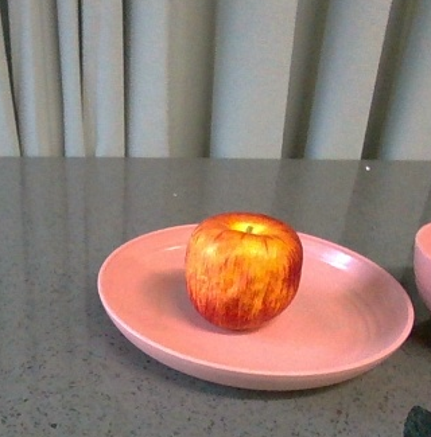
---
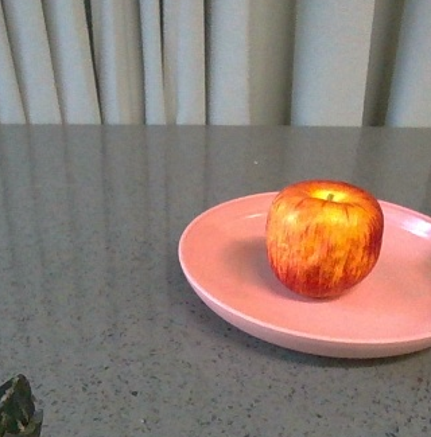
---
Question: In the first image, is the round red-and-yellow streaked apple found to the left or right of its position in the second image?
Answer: Left.

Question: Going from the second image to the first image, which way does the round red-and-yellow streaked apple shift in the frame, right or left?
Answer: Left.

